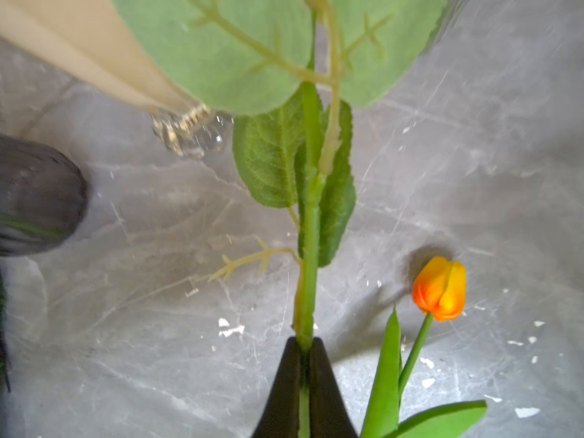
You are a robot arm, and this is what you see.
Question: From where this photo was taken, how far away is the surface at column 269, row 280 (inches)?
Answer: About 8.7 in.

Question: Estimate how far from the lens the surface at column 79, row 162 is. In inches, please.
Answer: About 10.5 in.

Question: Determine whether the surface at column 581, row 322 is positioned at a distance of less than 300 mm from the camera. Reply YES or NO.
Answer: YES.

